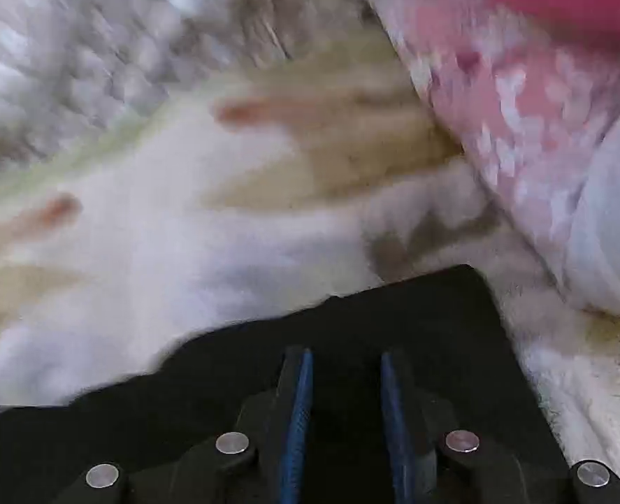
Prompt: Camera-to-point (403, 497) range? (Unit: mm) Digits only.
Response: 67

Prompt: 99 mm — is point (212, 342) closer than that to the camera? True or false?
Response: false

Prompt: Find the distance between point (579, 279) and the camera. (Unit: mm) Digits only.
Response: 135

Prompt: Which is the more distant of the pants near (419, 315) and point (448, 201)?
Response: point (448, 201)

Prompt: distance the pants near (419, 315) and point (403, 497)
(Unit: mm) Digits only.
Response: 83

